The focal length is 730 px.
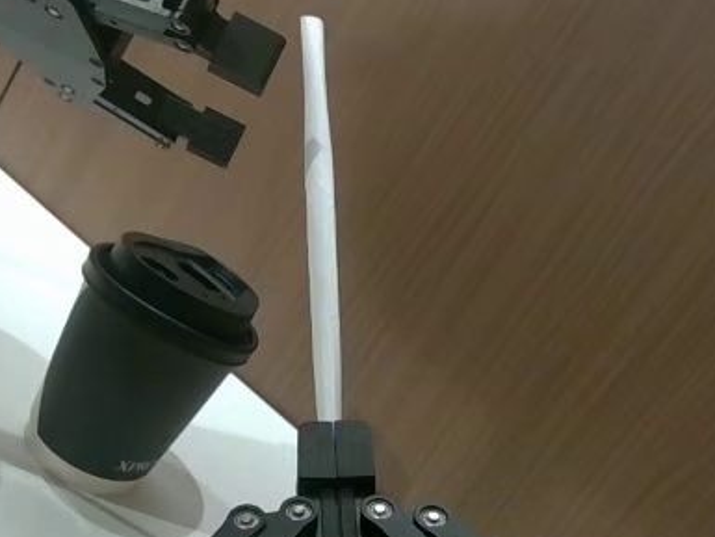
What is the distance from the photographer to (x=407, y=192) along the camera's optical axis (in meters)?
0.52

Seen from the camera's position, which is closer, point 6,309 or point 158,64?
point 6,309

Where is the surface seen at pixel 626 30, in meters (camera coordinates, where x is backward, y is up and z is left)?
(-0.478, 0.150, -0.169)

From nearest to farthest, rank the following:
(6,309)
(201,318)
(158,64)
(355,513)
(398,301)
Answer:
(355,513) → (201,318) → (6,309) → (398,301) → (158,64)

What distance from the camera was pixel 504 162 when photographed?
501 mm

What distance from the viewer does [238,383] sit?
0.55 meters

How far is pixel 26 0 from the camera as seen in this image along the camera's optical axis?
0.692 feet

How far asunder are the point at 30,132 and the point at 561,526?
55.5cm

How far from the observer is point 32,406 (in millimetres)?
331

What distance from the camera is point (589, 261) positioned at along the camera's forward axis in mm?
478

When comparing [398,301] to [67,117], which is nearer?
[398,301]

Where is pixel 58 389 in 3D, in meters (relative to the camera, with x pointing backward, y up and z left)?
(-0.312, -0.054, 0.133)

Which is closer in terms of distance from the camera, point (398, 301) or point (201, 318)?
point (201, 318)

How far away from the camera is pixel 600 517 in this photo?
18.40 inches

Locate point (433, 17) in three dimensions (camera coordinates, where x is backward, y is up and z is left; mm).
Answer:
(-524, 178, -53)

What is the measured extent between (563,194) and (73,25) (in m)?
0.35

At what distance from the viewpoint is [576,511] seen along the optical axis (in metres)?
0.47

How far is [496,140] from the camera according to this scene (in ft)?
1.65

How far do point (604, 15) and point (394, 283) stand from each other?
0.22 m

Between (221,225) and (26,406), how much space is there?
0.25m

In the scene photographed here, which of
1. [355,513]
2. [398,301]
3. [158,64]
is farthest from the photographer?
[158,64]

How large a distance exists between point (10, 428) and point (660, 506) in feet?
1.23

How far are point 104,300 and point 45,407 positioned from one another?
0.07m
